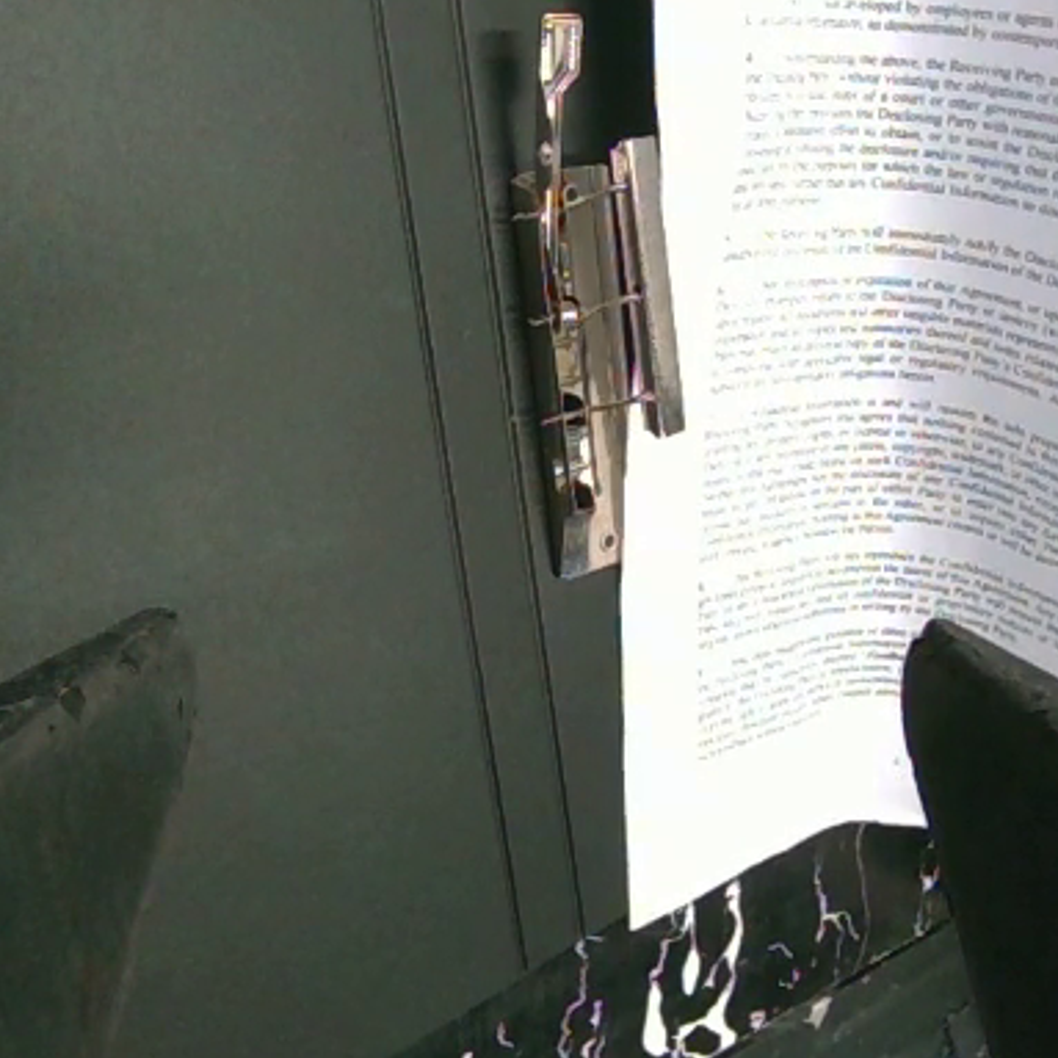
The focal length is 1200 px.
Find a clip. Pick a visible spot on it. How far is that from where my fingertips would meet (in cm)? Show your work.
Where the fingertips would meet: pixel (545, 637), depth ~ 14.9 cm
Clip: pixel (589, 205), depth ~ 27.2 cm
Forward = object depth - fingertip depth = 27.2 - 14.9 = 12.3 cm
Right of the fingertips ~ 0.8 cm
Down from the fingertips ~ -8.3 cm
Straight-line distance = sqrt(forward**2 + right**2 + down**2) = sqrt(12.3**2 + 0.8**2 + (-8.3)**2) = 14.9 cm
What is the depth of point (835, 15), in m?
0.276
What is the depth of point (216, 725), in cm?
25.2
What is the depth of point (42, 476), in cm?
22.2
